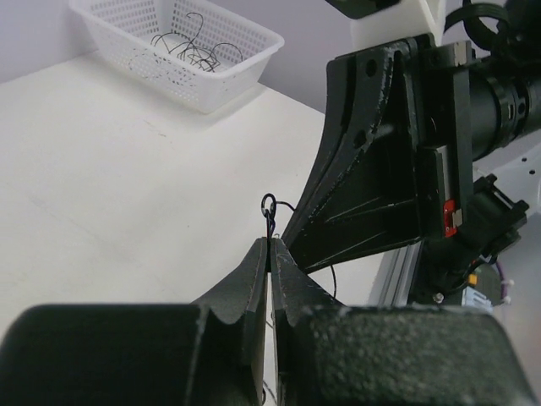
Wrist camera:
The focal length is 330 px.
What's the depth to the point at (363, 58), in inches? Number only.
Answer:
6.4
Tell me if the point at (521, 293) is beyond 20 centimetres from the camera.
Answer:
Yes
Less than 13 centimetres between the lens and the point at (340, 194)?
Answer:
No
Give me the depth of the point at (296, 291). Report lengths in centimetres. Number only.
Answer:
8.7
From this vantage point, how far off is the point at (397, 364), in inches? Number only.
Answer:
1.2
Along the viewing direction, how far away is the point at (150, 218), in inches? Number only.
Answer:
17.8
